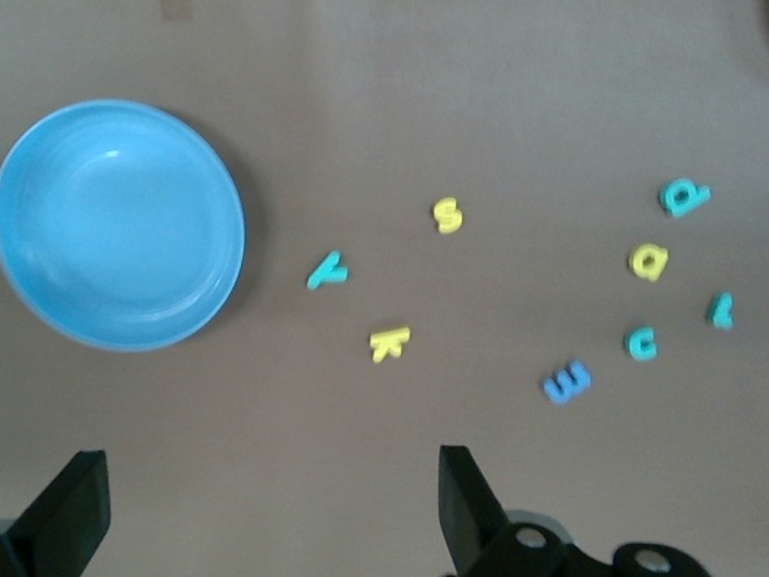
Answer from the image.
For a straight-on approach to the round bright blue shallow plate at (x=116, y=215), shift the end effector 14.8 centimeters left and 6.2 centimeters up.
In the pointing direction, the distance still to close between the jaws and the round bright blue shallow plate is 29.1 centimeters.
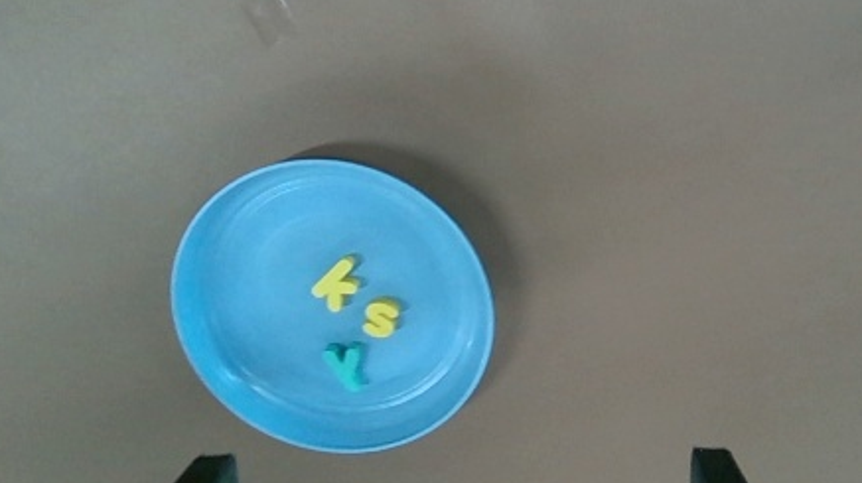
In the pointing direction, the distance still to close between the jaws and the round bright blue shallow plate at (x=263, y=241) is 30.8 centimeters.
